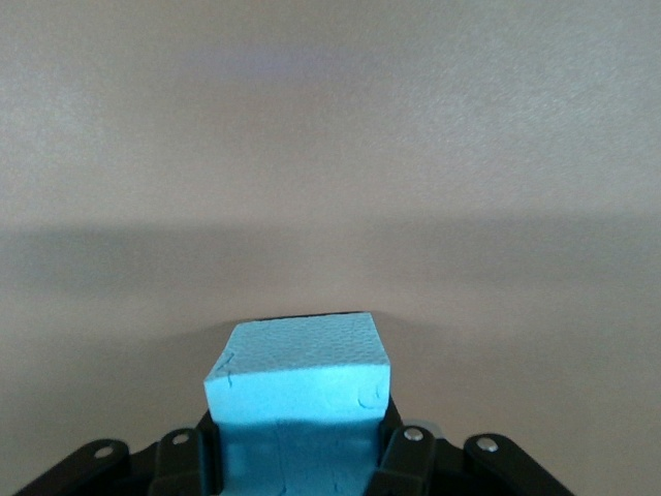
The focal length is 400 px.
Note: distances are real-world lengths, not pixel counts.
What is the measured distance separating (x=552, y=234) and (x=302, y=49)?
0.14m

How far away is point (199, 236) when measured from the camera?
18.0cm

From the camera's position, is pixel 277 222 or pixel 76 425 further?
pixel 76 425

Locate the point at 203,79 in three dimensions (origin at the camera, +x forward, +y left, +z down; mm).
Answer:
(168, 55, -72)

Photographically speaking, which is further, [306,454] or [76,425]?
[76,425]

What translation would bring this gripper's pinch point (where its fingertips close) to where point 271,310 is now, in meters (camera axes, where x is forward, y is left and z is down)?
(0.022, 0.018, -0.031)

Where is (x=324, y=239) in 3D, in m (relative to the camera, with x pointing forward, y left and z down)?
(0.180, 0.004, -0.005)

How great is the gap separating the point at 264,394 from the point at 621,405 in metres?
0.18

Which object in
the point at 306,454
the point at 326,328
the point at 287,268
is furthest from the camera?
the point at 287,268

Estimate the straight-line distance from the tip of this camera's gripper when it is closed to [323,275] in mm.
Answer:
52

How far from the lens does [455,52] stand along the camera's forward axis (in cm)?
16.4

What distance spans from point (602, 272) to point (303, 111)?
15.3cm

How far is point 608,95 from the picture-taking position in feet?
0.55

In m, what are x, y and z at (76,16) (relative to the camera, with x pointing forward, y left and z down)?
(0.164, 0.106, -0.097)

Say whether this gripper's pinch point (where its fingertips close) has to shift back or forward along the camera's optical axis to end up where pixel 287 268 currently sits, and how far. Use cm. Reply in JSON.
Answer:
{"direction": "forward", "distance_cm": 1.9}

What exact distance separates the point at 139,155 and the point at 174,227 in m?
0.03

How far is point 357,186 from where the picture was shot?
0.573 ft

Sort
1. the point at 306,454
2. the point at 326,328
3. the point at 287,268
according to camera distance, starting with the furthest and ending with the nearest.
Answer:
1. the point at 287,268
2. the point at 326,328
3. the point at 306,454

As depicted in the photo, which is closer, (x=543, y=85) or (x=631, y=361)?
(x=543, y=85)

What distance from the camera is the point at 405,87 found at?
167mm

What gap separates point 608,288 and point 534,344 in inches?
1.65

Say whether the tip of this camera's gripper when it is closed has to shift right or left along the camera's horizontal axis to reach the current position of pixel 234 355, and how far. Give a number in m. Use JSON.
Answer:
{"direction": "left", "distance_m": 0.024}

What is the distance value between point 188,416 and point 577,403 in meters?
0.19

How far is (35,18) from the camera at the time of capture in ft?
0.54

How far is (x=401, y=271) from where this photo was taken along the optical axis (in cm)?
18.1

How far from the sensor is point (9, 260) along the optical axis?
0.18 metres

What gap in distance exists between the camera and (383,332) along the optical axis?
0.19m
